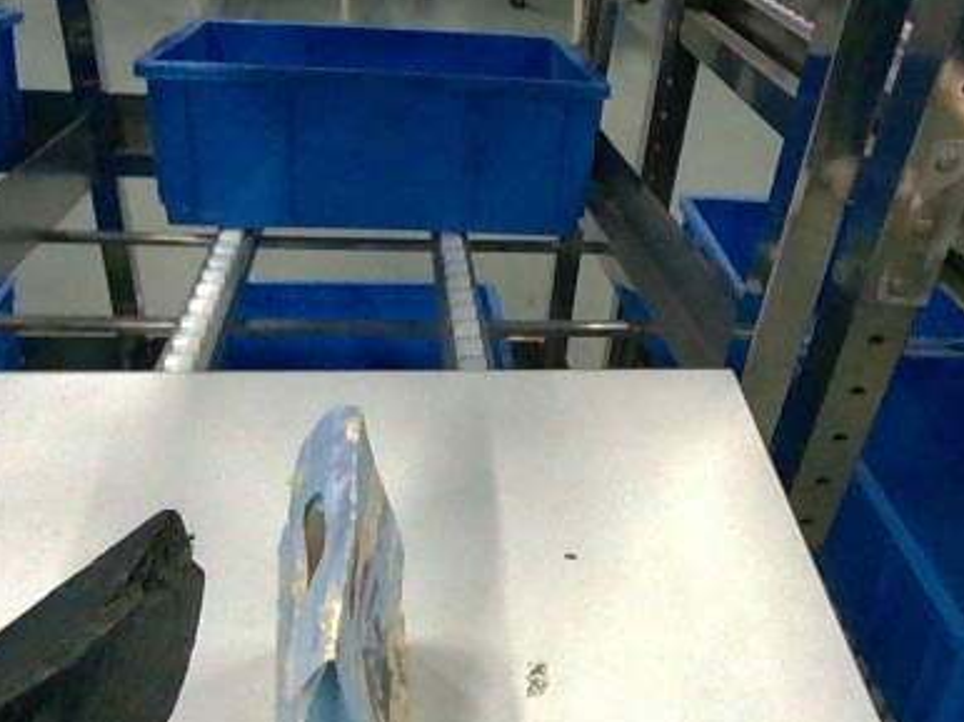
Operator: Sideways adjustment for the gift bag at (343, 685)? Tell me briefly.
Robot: Maybe 0.070 metres left.
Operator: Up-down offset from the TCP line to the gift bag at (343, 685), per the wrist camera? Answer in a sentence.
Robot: Move 0.190 metres down.
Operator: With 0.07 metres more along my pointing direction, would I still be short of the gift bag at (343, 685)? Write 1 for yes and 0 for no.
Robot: 1
